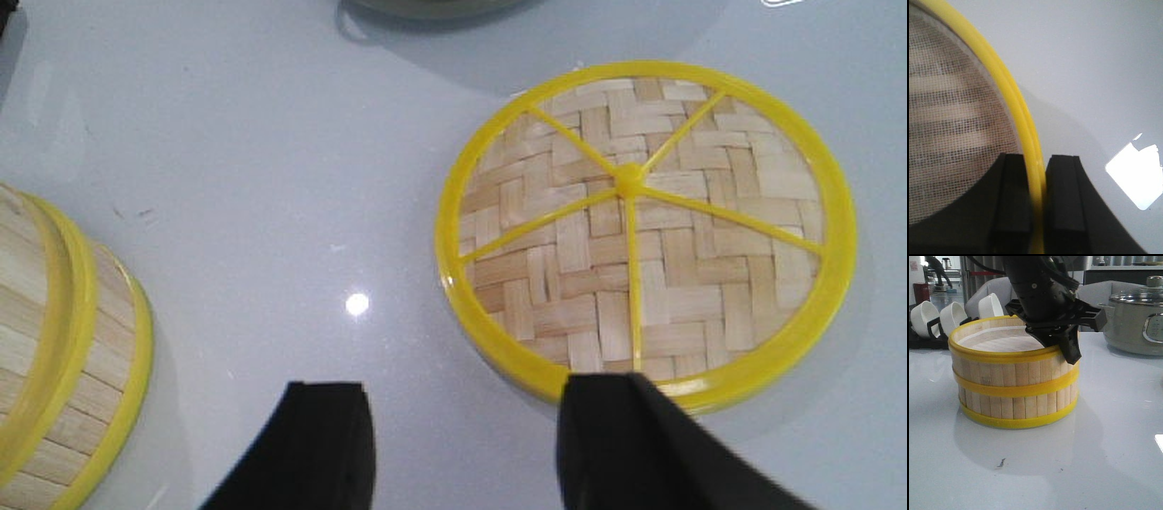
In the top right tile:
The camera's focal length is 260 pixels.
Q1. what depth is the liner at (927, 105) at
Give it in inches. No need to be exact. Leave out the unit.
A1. 6

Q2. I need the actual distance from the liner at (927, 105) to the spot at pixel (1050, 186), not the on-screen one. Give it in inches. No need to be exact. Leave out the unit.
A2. 3

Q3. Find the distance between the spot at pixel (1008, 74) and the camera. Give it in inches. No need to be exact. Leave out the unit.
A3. 4

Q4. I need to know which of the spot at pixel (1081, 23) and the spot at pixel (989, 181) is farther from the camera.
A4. spot at pixel (1081, 23)

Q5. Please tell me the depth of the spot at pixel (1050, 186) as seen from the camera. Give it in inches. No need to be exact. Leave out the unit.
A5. 4

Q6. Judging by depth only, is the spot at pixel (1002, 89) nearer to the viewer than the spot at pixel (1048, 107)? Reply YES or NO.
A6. YES

